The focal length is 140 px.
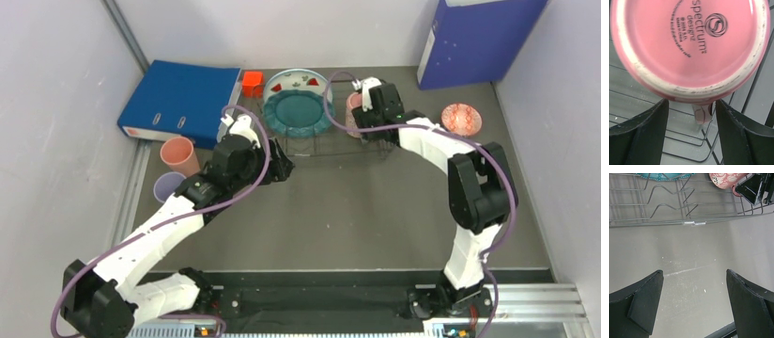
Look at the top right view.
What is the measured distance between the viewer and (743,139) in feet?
0.221

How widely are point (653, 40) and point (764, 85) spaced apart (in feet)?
0.675

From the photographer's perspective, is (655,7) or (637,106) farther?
(637,106)

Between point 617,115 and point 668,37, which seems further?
point 617,115

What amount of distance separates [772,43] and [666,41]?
205mm

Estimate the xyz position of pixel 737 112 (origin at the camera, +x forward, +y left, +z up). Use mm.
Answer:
(103, -34, -22)

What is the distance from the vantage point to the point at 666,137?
0.222 meters

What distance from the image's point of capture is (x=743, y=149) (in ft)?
0.220

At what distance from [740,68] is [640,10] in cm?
5.9

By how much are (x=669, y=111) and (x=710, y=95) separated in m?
0.154

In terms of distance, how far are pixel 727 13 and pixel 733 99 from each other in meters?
0.170

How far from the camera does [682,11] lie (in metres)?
0.072

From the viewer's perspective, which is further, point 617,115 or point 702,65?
point 617,115

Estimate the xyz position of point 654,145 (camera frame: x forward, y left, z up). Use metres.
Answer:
(0.097, 0.025, -0.043)

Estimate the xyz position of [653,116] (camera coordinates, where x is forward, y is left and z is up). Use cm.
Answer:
(9.6, 2.6, -2.3)

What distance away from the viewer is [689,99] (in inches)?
3.03

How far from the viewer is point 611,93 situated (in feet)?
0.681

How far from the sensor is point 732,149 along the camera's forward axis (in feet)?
0.287

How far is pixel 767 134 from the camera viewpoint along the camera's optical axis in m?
0.061

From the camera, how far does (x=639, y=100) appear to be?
0.212 meters
